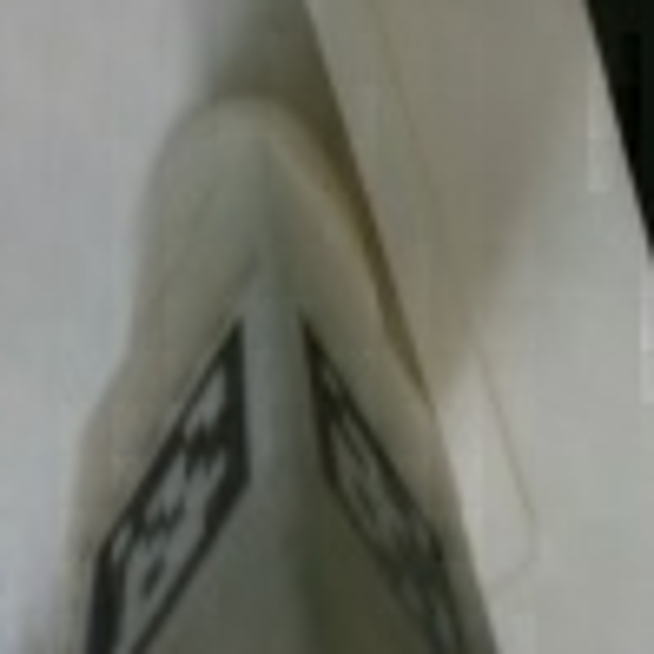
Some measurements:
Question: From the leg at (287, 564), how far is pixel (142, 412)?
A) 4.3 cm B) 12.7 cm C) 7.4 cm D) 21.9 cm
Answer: A

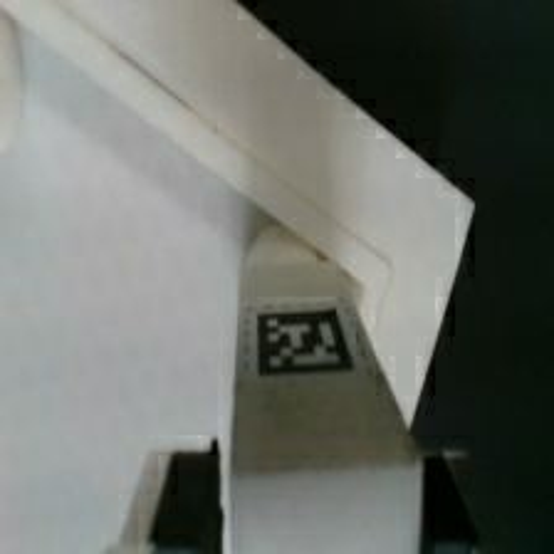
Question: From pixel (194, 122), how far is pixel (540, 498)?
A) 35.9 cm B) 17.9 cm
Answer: B

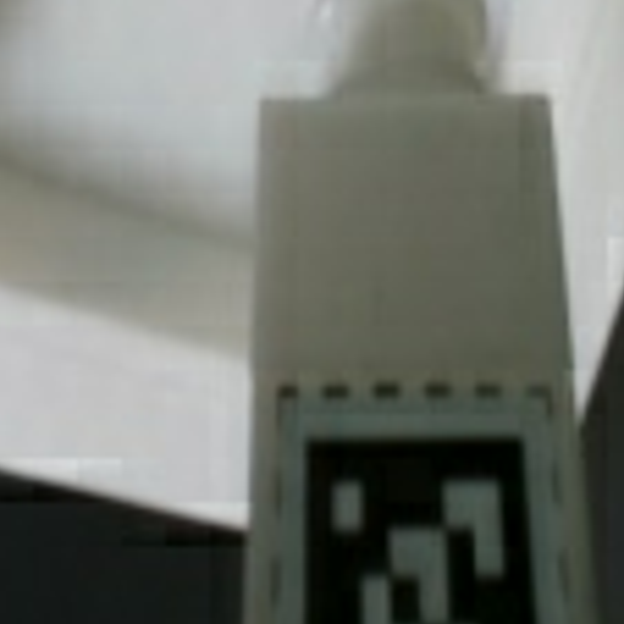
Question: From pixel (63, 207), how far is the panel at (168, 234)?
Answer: 2.3 cm

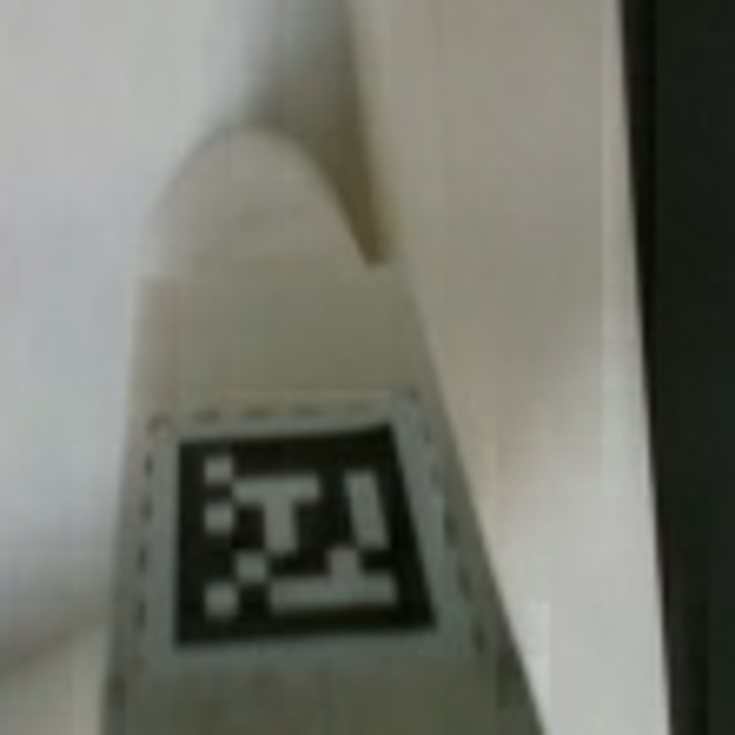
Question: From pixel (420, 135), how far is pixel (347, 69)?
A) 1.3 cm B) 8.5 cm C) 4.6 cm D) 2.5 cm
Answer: D

